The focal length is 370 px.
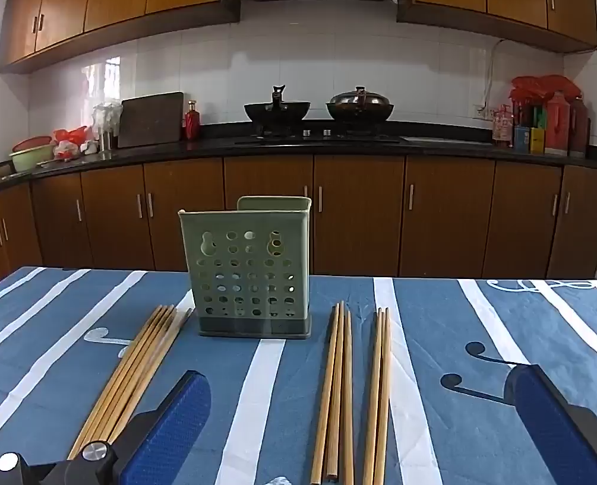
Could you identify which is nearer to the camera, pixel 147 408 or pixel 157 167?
pixel 147 408

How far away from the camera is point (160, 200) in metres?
1.587

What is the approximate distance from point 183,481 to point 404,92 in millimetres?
2095

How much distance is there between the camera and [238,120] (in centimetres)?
202.0

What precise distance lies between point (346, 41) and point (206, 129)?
3.069ft

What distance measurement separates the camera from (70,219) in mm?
1642

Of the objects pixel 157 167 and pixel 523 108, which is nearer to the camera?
pixel 157 167

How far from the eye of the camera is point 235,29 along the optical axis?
6.108 ft

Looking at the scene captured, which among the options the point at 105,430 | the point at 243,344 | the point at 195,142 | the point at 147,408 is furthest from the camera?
the point at 195,142

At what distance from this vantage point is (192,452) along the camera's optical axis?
24.4 centimetres

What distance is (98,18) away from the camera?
1.514m

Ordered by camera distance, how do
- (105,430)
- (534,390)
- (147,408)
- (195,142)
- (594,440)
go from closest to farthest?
(594,440) → (534,390) → (105,430) → (147,408) → (195,142)

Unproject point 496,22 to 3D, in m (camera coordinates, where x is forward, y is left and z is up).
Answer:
(1.484, -0.984, 1.210)

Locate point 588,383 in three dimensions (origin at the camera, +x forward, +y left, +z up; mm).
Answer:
(266, -290, -144)

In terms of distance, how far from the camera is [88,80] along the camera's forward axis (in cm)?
198.7

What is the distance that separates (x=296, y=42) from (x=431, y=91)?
0.826m

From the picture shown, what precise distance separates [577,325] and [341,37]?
76.71 inches

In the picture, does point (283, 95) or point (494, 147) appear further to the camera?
point (283, 95)

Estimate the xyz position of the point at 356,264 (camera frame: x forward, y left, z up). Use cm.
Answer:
(163.0, -26.0, -9.8)

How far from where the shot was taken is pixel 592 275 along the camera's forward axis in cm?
156.2

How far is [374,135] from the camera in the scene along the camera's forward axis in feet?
5.651

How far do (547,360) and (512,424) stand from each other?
4.76 inches

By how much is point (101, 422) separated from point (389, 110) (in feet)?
5.545
